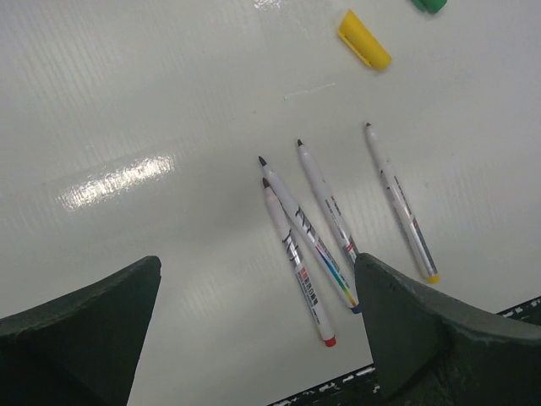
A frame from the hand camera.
<question>Estimate how far the yellow-ended pen near (401,203) lies from the blue-ended pen near (308,239) in the physical scene. Roughly is fine.</question>
<answer>roughly 7 centimetres</answer>
<question>I'd like the distance from the camera to the red-ended pen near (296,263). Roughly is fine.</question>
<answer>roughly 24 centimetres</answer>
<question>The red-ended pen near (296,263) to the spot at pixel (24,120), how far? Roughly is fine.</question>
<answer>roughly 20 centimetres</answer>
<question>depth from camera for the spot at pixel (139,215)
Roughly is fine.</question>
<answer>roughly 22 centimetres</answer>
